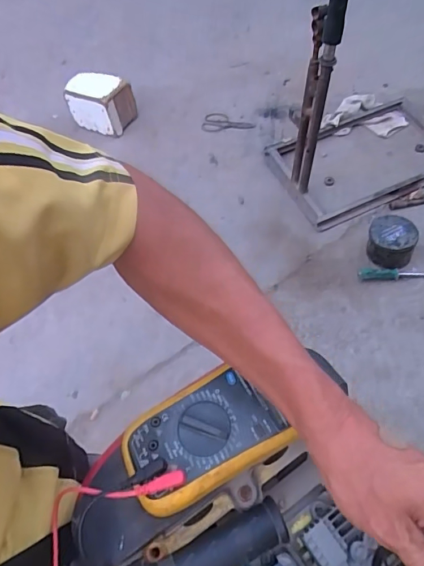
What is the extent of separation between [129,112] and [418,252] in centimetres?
104.0

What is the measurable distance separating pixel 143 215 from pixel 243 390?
7.07 inches

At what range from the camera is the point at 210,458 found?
370 mm

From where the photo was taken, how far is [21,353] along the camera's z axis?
1148mm

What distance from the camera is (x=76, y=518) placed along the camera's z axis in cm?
40.4

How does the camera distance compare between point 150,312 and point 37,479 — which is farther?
point 150,312

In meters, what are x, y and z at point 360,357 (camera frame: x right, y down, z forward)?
(0.366, 0.180, 1.069)

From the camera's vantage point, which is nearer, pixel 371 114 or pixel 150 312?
pixel 150 312

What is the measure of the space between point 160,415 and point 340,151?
1232 millimetres

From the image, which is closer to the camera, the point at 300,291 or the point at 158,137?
the point at 300,291

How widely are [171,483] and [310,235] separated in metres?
0.995

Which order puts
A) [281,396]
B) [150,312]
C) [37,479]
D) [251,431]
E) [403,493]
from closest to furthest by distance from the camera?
[403,493] < [281,396] < [251,431] < [37,479] < [150,312]

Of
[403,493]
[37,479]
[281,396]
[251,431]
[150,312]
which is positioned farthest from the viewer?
[150,312]

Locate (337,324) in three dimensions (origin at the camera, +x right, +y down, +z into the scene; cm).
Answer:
(32.1, 10.2, 110.8)

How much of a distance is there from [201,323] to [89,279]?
2.680 ft

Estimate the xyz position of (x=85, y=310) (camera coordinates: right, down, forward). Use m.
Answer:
(-0.319, 0.065, 1.128)

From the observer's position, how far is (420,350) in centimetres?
102.9

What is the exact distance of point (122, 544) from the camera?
38.3 cm

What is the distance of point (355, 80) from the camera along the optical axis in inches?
59.74

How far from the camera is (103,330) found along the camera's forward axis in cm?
113.1

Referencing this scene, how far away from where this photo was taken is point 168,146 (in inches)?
60.97

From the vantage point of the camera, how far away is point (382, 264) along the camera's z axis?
3.744 ft

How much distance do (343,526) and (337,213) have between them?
975 mm
